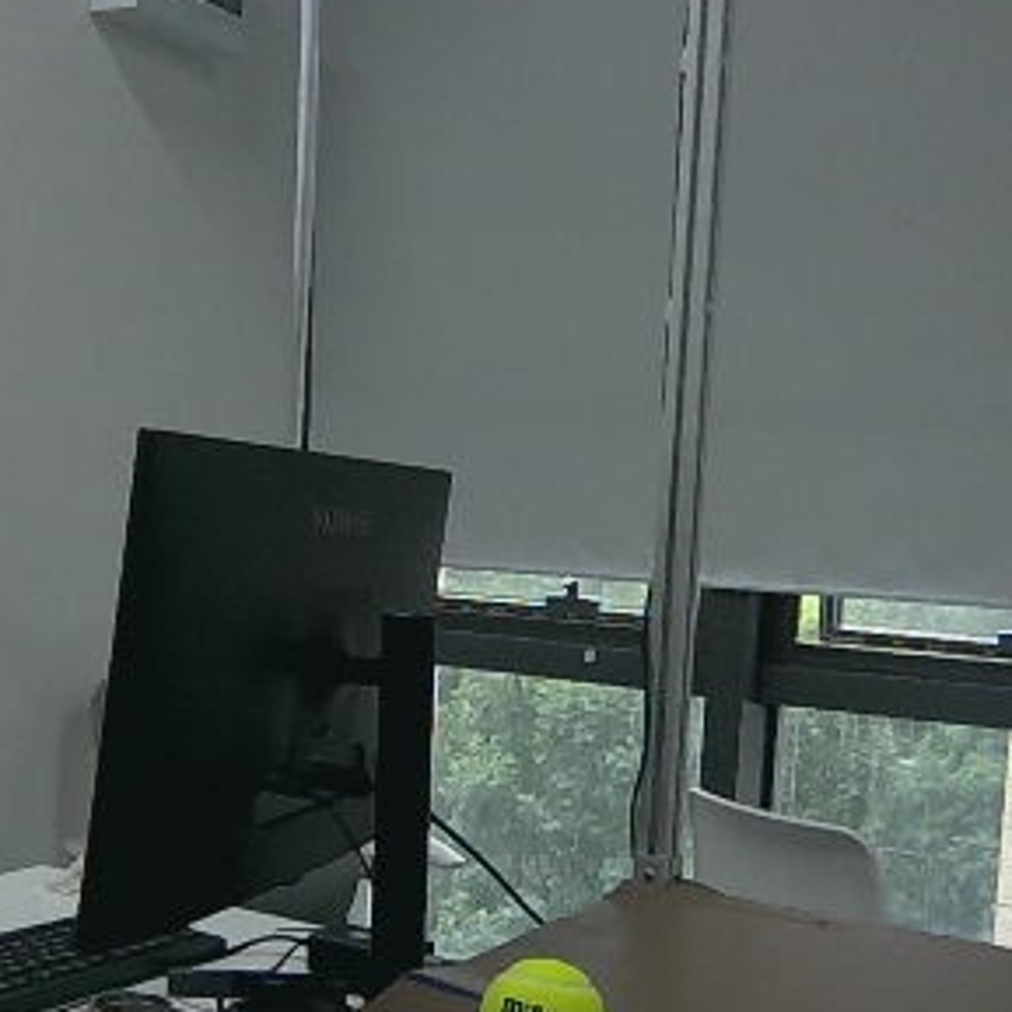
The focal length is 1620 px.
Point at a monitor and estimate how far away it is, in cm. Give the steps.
Pixel: (267, 716)
Edge pixels: (253, 895), (282, 451)
Size in pixels = sqrt((282 - 253)^2 + (895 - 451)^2) = 445 px
Real size ≈ 31.0 cm
Distance from the camera = focal length * real size / size in pixels = 1620 * 31.0 / 445 = 112.9 cm
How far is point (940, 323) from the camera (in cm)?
250.3
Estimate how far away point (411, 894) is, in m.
1.17
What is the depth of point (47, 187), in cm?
243.9
